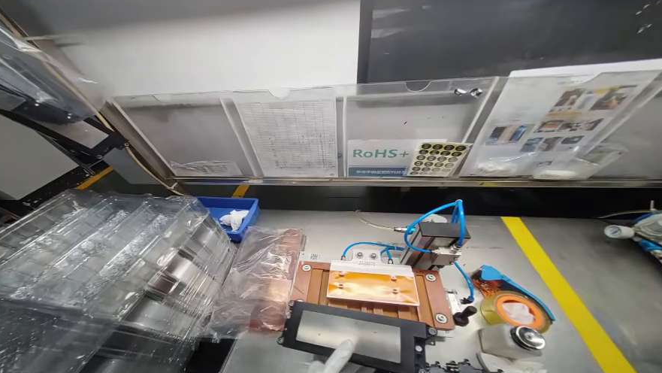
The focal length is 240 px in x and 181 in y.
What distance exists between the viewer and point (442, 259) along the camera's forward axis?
1.586 feet

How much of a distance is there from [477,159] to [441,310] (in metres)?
0.422

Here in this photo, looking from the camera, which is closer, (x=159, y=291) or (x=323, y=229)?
(x=159, y=291)

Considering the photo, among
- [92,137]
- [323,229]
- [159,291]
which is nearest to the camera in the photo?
[159,291]

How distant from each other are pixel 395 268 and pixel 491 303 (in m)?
0.226

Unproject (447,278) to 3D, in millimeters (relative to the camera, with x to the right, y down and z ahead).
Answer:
(263, 277, 550)

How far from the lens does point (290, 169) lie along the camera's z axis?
2.103 ft

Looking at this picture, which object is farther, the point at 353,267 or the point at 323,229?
the point at 323,229

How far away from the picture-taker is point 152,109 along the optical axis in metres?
0.516

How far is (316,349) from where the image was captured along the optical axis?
331 mm

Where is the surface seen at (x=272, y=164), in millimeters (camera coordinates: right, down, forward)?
(-158, -78, 625)

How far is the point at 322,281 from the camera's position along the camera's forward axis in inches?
19.70

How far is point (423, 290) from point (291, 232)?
374mm

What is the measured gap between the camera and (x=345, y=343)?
32.8 centimetres

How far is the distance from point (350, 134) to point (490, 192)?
1.621 m

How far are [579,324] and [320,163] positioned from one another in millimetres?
716

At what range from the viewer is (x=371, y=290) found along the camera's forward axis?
453 mm

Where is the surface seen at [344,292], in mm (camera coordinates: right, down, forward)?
(25, 272, 448)

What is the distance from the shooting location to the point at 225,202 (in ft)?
2.508

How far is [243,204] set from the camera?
2.452 ft

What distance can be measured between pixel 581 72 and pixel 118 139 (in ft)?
2.968

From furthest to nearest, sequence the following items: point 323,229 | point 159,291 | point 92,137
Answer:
point 323,229 > point 92,137 > point 159,291
